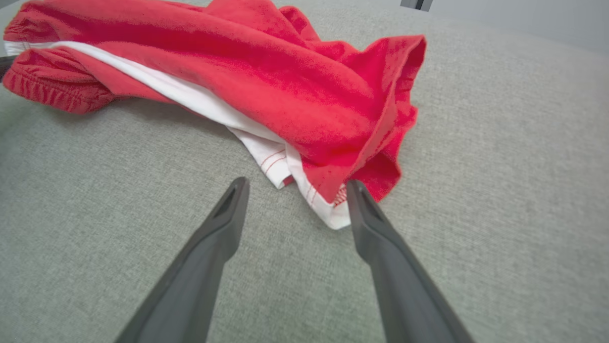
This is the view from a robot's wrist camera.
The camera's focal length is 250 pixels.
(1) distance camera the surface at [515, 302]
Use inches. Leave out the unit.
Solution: 4.4
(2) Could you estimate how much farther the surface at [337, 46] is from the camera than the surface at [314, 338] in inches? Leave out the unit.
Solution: 2.0
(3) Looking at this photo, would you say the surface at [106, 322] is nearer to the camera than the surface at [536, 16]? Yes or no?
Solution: yes
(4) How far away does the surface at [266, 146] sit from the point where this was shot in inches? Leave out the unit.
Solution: 5.9
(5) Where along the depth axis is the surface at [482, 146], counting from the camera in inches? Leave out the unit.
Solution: 6.3
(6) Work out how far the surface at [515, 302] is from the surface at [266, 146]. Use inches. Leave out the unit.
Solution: 5.8
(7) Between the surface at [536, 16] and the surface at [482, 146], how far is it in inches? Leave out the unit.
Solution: 21.6
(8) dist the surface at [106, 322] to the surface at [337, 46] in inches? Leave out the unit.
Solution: 7.6
